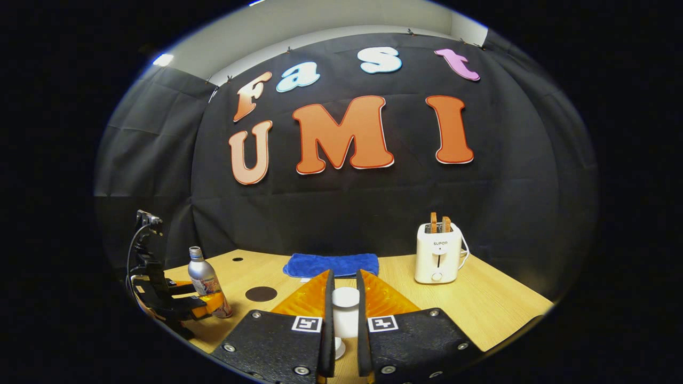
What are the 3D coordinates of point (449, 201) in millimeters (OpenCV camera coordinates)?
(372, 19, 510)

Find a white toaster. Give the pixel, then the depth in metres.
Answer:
(437, 258), 0.339 metres

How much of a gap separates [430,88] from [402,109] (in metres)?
0.186

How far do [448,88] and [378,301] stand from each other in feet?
2.591

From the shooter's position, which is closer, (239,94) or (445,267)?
(445,267)

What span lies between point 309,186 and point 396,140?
14.56 inches

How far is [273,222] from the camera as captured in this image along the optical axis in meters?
0.675

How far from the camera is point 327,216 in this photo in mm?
622

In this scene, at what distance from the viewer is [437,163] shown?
506mm

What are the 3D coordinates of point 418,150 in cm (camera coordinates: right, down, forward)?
(25.9, -17.8, 52.1)

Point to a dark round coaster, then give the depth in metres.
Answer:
[261, 294], 0.383 metres

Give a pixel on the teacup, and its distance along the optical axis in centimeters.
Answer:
(345,312), 8.5 centimeters

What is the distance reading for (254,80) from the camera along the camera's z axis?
743mm

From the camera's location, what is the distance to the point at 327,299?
0.308 feet

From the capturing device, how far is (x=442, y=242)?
13.26 inches

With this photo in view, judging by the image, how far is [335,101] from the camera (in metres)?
0.592

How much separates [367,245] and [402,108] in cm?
59.6

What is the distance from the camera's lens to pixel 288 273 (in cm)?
52.4

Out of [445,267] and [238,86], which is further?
[238,86]

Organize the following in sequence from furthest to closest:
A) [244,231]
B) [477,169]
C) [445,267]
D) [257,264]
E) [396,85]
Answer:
[244,231] → [257,264] → [396,85] → [477,169] → [445,267]

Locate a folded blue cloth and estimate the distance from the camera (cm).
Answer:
[331, 264], 55.7 cm
